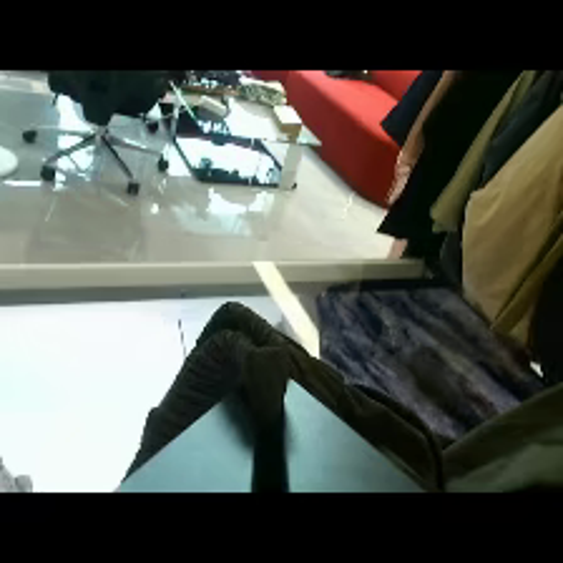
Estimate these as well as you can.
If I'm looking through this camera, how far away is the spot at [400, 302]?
123.3 cm.
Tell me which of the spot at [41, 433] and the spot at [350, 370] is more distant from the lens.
The spot at [350, 370].
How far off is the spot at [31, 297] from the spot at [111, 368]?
21.3 cm.
